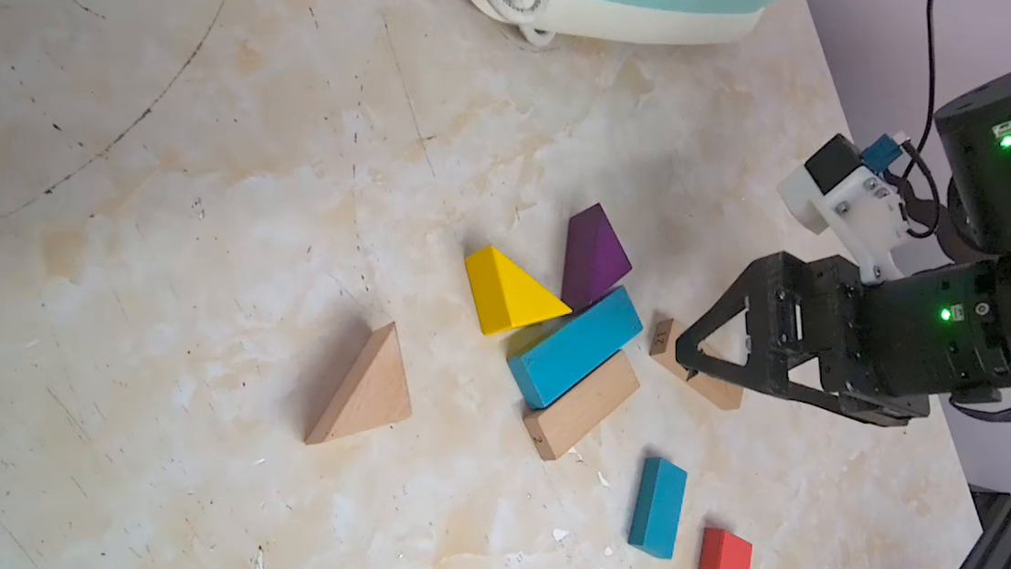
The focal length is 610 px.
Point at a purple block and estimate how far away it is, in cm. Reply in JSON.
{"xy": [595, 269], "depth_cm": 35.0}
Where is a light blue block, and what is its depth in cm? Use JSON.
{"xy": [583, 345], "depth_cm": 34.6}
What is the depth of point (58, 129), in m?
0.24
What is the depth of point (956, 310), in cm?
28.2
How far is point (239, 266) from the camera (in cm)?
26.7
